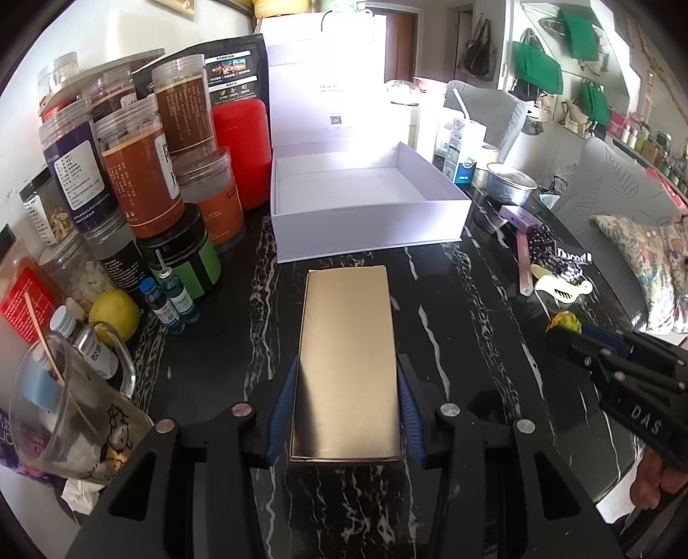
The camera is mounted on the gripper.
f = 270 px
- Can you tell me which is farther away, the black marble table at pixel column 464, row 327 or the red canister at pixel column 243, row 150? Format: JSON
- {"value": "red canister"}
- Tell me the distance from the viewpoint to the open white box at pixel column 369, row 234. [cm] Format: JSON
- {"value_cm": 27.4}
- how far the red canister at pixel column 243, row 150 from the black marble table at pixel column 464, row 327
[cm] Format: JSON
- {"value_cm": 32.1}
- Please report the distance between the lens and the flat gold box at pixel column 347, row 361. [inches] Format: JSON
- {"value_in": 4.5}
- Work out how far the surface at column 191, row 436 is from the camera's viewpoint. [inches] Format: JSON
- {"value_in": 2.6}
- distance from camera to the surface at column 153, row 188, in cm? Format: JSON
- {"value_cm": 16.2}
